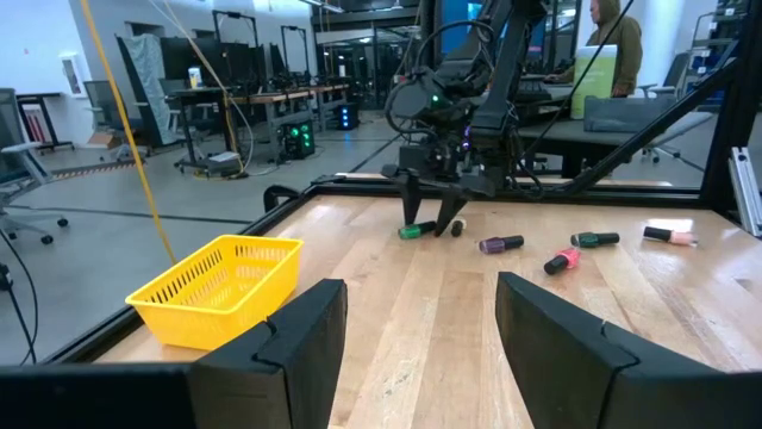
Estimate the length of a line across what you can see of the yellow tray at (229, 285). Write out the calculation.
Real span ~ 17.0 cm
Edge pixels: (154, 334), (298, 241)
Span in pixels = sqrt((298 - 154)**2 + (334 - 241)**2) = 171 px
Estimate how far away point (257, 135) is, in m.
4.966
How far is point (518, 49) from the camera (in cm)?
61.4
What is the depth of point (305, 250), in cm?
56.0
